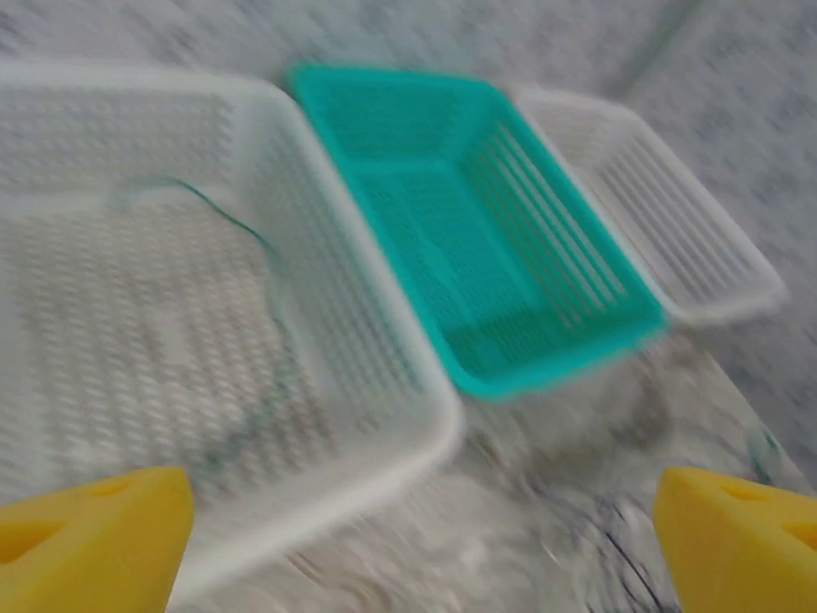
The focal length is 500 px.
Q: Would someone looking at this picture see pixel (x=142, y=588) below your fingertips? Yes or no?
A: yes
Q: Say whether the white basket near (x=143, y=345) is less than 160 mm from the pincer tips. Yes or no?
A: no
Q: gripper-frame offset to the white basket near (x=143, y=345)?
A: 200 mm left; 108 mm down; 242 mm forward
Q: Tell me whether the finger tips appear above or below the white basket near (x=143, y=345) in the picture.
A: below
